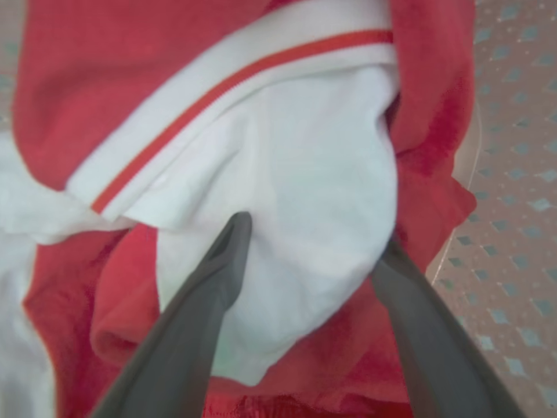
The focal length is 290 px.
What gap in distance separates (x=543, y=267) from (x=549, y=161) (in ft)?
0.124

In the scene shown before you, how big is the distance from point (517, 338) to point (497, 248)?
0.033 metres

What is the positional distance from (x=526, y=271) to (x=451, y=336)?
6.0cm

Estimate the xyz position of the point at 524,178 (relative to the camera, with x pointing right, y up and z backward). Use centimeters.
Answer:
(9.4, 1.2, -9.6)

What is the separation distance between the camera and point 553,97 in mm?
85

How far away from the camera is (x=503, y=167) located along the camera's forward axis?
0.347 feet

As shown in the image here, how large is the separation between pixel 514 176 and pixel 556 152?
18mm

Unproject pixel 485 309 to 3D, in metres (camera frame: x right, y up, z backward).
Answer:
(0.081, -0.039, -0.101)

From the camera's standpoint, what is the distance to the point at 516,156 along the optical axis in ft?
0.328

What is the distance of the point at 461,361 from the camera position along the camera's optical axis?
5.1 cm

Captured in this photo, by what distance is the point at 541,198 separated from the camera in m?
0.088

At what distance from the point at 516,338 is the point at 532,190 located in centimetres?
5.3

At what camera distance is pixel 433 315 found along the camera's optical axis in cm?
6.0

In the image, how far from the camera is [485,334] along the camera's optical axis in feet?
0.323

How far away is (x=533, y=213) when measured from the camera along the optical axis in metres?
0.090

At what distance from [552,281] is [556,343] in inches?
0.73

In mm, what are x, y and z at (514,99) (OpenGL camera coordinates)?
(95, 44, -100)

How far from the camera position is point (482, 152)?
0.384ft
